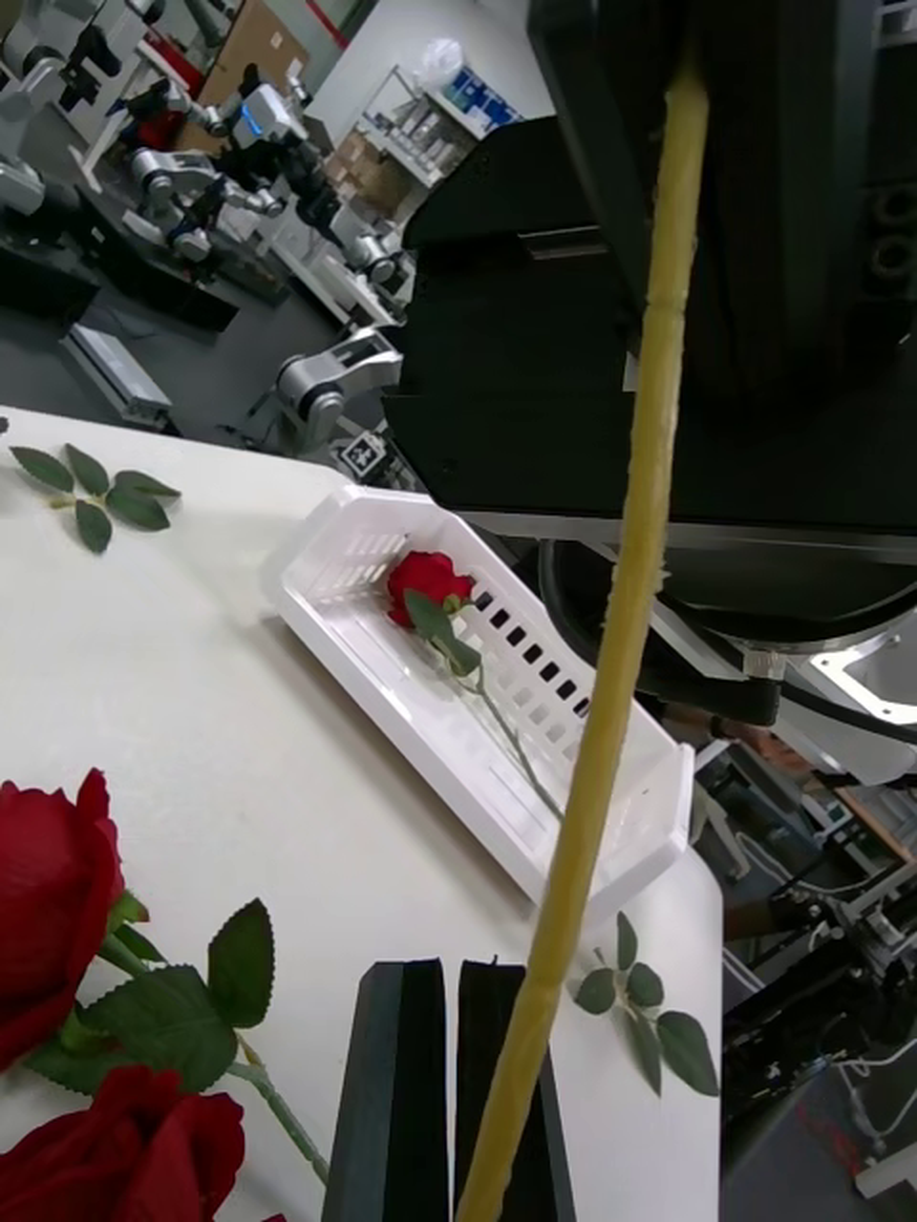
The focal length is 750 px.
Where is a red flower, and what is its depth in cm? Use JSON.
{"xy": [58, 875], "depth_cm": 24.8}
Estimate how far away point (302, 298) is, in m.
6.18
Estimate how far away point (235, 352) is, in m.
3.89
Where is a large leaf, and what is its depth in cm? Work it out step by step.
Location: (239, 965)
Edge pixels: (241, 909), (241, 1028)
Size in the image = 1028 - 909 = 119 px
True size ≈ 4.3 cm
Distance = focal length * true size / size in the image = 750 * 4.3 / 119 = 27.1 cm
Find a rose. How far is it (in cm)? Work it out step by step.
Location: (434, 575)
Edge pixels: (388, 589), (470, 589)
Size in the image = 470 - 388 = 82 px
True size ≈ 8.1 cm
Distance = focal length * true size / size in the image = 750 * 8.1 / 82 = 74.1 cm
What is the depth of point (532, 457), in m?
0.12
